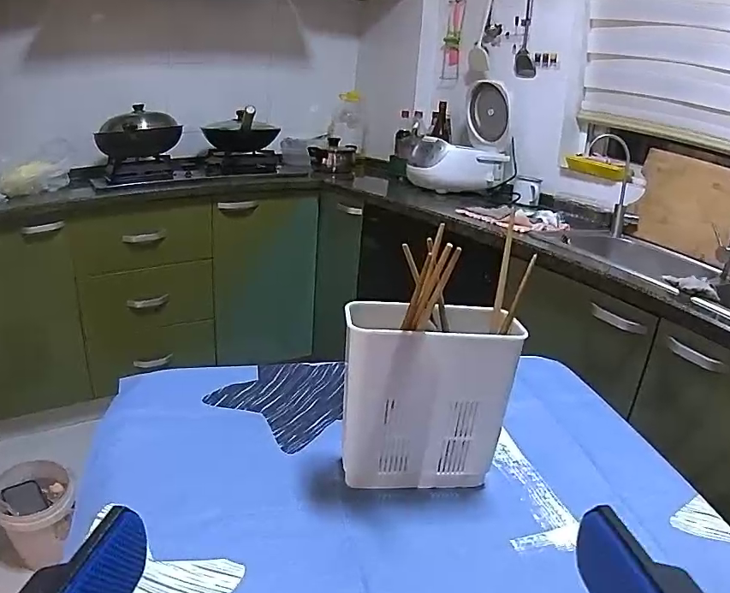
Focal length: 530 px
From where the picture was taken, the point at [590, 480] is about 1.6 feet away.
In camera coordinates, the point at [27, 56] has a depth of 5.2 feet.
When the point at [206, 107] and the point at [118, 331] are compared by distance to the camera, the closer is the point at [118, 331].
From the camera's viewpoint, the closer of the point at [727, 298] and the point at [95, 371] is the point at [727, 298].
